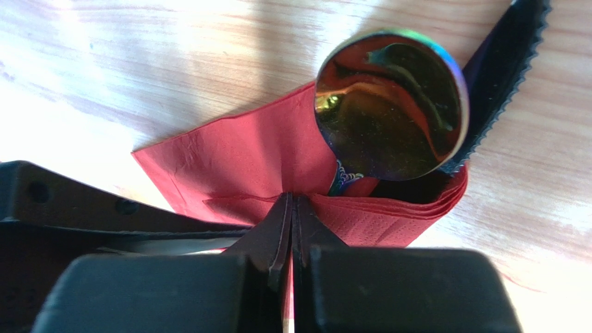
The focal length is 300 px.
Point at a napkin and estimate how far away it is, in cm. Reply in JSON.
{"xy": [257, 155], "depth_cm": 14.2}
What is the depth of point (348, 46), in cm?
8.7
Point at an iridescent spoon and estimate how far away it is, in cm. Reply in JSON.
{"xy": [391, 97], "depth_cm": 8.9}
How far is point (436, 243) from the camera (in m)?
0.128
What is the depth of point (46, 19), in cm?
15.2
